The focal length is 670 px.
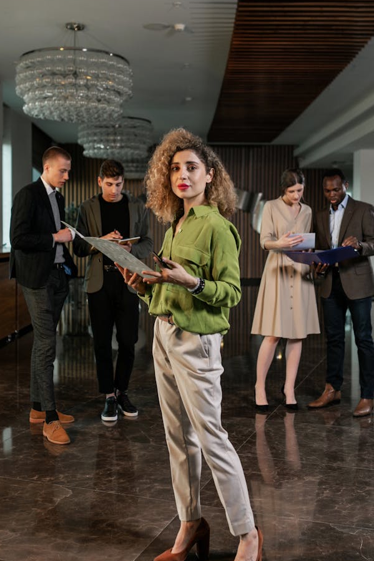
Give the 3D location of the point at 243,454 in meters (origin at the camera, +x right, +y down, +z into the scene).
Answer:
(0.34, 1.04, 4.04)

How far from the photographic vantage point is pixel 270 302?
5.08 meters

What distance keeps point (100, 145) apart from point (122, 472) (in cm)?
891

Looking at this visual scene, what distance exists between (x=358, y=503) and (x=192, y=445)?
118cm

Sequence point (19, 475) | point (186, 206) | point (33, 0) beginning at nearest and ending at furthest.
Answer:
point (186, 206) → point (19, 475) → point (33, 0)

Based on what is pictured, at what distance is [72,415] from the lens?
4.89 metres

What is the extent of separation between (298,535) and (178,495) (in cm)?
67

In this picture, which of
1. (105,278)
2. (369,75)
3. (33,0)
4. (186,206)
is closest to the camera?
(186,206)

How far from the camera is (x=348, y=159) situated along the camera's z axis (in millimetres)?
16531

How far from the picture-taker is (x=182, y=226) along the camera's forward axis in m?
2.56

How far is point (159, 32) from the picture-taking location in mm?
7800

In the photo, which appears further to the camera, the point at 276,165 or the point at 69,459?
the point at 276,165

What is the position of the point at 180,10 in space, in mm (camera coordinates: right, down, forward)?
(-65, -2805, 6952)

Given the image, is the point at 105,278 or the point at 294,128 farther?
the point at 294,128

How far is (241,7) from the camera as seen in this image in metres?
5.83

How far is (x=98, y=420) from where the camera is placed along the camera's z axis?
4777 millimetres

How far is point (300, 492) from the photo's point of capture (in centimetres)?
346

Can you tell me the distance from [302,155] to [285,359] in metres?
11.8

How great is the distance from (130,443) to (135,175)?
11.4 meters

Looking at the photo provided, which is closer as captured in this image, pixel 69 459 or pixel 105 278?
pixel 69 459

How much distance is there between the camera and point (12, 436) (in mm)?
4379

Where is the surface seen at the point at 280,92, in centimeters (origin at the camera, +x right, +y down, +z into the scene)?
(133, -269, 961)

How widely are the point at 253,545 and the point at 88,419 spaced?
247cm
